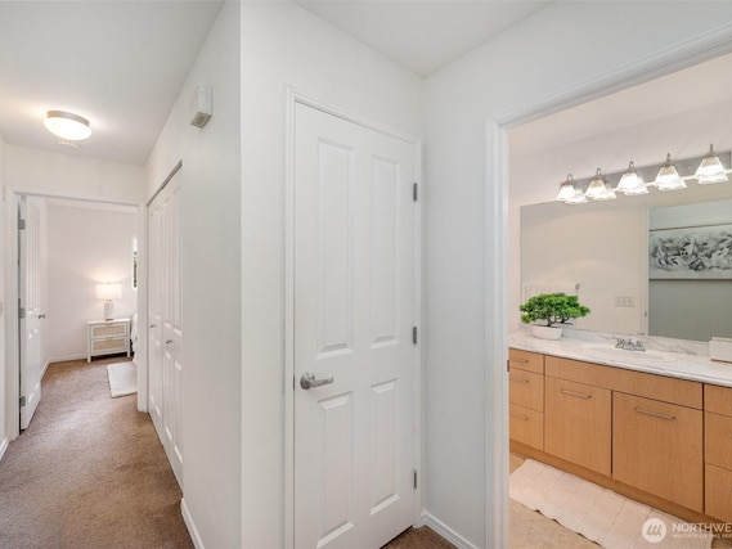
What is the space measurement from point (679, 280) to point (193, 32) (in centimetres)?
327

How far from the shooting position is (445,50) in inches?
66.5

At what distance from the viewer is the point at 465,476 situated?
1685mm

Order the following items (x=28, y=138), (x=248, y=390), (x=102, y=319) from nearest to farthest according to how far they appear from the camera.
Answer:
(x=248, y=390) → (x=28, y=138) → (x=102, y=319)

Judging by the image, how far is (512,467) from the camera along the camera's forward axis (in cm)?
245

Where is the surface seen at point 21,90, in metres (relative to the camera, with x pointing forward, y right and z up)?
(1.89, -2.10, 1.12)

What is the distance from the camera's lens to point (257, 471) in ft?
4.02

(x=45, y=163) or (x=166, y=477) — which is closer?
(x=166, y=477)

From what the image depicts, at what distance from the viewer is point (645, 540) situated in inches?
71.3

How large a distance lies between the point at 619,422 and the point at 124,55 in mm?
3492

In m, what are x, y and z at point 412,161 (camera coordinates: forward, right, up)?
(1.82, 0.25, 0.62)

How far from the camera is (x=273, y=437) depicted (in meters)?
1.28

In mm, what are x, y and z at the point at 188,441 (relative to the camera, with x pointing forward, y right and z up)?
(1768, -983, -922)

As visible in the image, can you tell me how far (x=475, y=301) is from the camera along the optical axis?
166 centimetres

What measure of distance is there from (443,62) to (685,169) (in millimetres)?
1826

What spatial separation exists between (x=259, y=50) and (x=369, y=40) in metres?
0.61

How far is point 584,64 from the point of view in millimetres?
1350

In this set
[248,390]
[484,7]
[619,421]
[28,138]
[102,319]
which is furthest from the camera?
[102,319]

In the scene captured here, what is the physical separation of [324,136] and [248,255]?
63 centimetres

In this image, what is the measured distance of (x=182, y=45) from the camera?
1589 millimetres

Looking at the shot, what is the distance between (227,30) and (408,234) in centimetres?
121

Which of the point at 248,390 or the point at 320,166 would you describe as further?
the point at 320,166

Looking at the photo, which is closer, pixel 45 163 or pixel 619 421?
pixel 619 421
